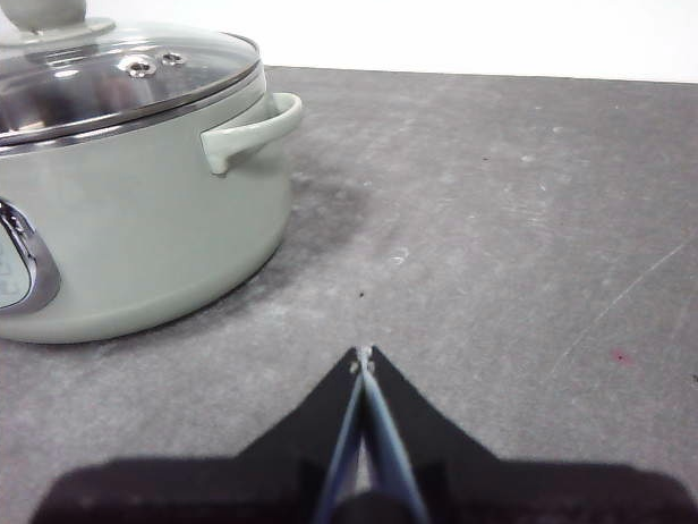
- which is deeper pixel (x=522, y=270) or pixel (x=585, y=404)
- Pixel (x=522, y=270).
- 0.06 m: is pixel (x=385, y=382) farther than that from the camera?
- Yep.
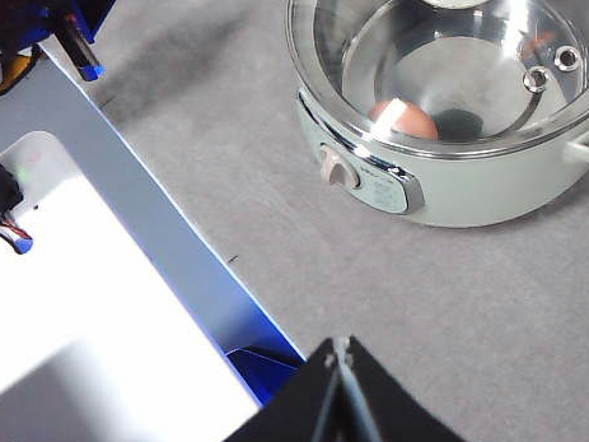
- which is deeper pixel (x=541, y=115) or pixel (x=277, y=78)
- Pixel (x=277, y=78).
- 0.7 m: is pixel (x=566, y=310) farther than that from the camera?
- Nope.
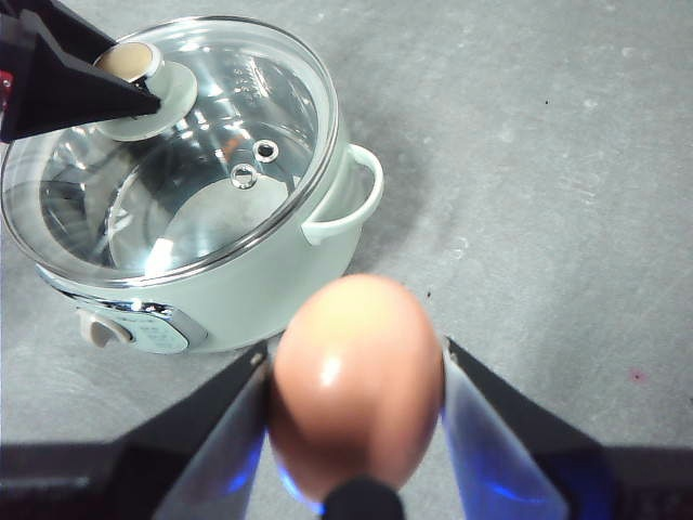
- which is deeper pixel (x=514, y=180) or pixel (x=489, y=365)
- Pixel (x=514, y=180).
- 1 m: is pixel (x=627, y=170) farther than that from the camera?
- Nope.
